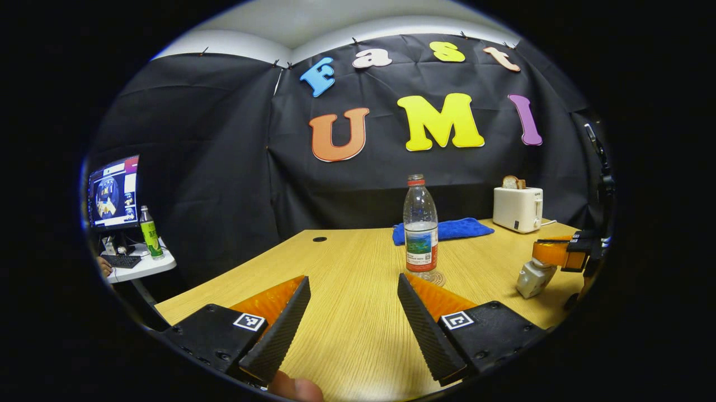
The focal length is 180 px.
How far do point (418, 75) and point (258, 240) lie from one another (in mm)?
1210

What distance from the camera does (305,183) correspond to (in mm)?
793

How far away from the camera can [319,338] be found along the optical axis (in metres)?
0.166

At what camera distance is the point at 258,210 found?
0.765 m

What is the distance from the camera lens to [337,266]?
391 mm

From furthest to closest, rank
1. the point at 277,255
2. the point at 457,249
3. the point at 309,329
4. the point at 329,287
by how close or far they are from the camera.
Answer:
the point at 277,255
the point at 457,249
the point at 329,287
the point at 309,329

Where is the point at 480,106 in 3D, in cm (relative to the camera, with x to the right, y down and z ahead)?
(57.1, -52.1, 55.2)

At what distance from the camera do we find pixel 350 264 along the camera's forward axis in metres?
0.395

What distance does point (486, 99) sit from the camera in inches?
21.03

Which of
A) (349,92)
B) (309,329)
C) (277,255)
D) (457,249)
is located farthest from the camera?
(349,92)

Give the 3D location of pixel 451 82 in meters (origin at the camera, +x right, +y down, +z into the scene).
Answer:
(0.457, -0.673, 0.572)

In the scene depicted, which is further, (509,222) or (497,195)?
(497,195)

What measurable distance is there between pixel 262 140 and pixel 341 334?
0.963 m

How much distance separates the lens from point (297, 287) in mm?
119

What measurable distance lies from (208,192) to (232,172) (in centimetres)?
15.9

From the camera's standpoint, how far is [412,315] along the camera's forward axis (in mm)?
97

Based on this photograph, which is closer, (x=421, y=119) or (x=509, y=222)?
(x=509, y=222)

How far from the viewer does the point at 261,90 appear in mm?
735

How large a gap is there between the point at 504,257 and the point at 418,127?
2.033 feet

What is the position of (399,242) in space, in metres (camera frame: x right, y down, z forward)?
(0.123, 0.123, 0.503)

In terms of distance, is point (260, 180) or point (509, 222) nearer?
point (509, 222)

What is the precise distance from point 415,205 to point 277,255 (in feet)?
1.406

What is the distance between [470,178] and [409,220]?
521 mm
